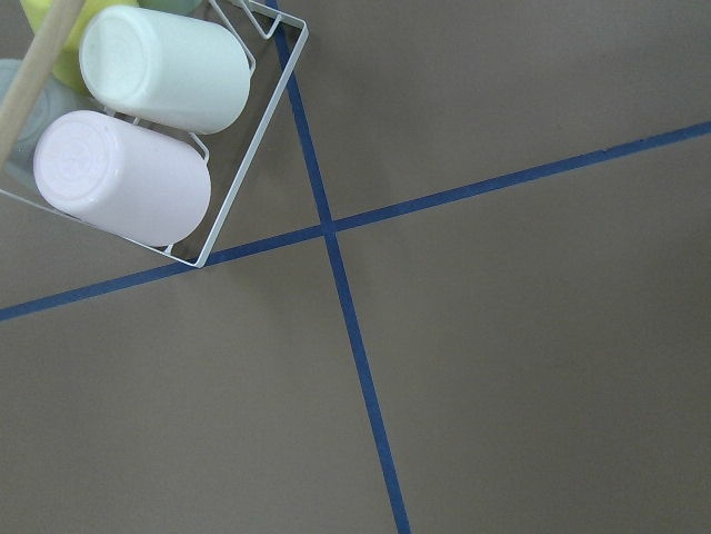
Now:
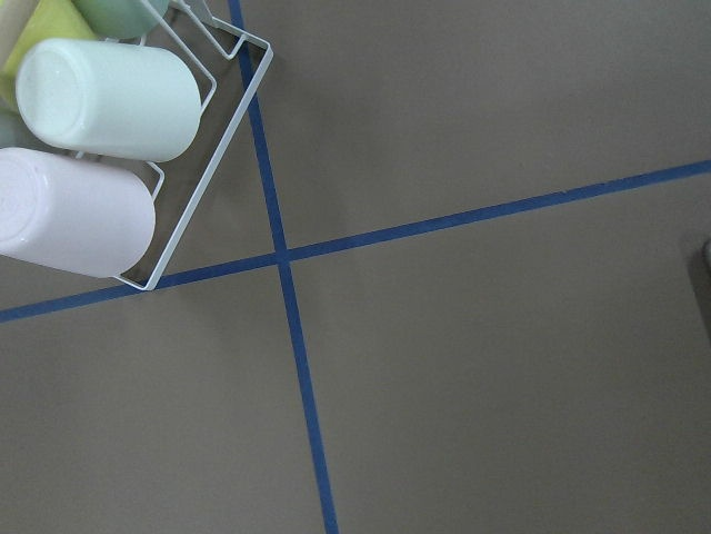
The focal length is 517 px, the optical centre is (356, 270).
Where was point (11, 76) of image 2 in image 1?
[74, 47]
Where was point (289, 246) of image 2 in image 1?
[334, 217]
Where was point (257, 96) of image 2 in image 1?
[295, 73]
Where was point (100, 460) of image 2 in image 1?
[157, 437]
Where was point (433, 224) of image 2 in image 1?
[476, 188]
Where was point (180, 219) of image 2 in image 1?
[227, 194]
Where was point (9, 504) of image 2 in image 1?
[68, 486]
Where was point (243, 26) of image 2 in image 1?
[278, 7]
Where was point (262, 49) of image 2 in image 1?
[298, 28]
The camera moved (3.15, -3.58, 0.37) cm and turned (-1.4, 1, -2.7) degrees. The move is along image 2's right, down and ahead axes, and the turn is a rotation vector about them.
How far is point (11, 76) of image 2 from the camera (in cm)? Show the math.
Same point in image 1: (74, 47)
Lens distortion: small
Corrected for the turn = (74, 47) rotated by (1.4, -1, 2.7) degrees = (70, 16)
Parallax in y = 16 - 76 = -60 px
Pixels from centre = 16 - 270 = -254 px
Depth = (focal length * move down - pixels from centre * move ahead) / parallax = (517 * (-3.58) - (-254) * 0.37) / (-60) = (-1850.86 - (-93.98)) / (-60) = -1756.88 / (-60) = 29.3 cm
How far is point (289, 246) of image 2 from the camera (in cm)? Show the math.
Same point in image 1: (334, 217)
Lens distortion: small
Corrected for the turn = (334, 217) rotated by (1.4, -1, 2.7) degrees = (328, 203)
Parallax in y = 203 - 246 = -43 px
Pixels from centre = 203 - 270 = -67 px
Depth = (focal length * move down - pixels from centre * move ahead) / parallax = (517 * (-3.58) - (-67) * 0.37) / (-43) = (-1850.86 - (-24.79)) / (-43) = -1826.07 / (-43) = 42.5 cm
